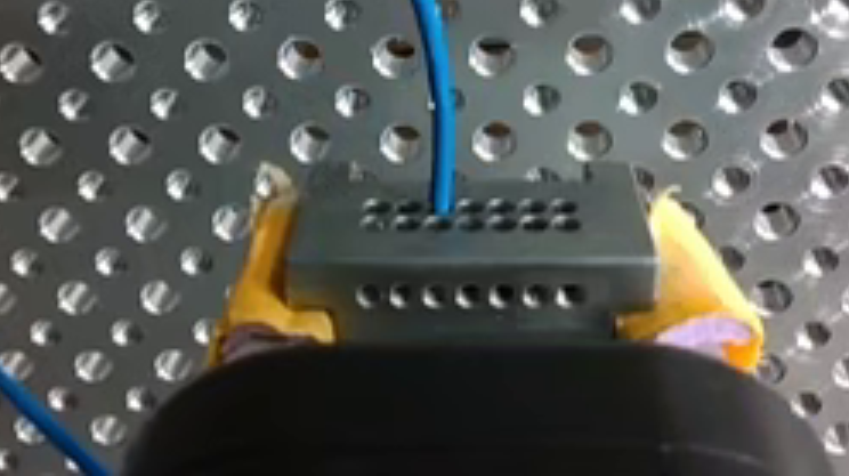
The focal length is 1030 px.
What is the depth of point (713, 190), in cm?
22.3
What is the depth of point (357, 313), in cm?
11.7
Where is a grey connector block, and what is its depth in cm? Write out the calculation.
Pixel: (525, 268)
Edges: (289, 253), (652, 253)
Size in the image = 652 - 289 = 363 px
Real size ≈ 4.1 cm
Distance from the camera = focal length × real size / size in the image = 1030 × 4.1 / 363 = 11.6 cm
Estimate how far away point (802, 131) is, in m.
0.22
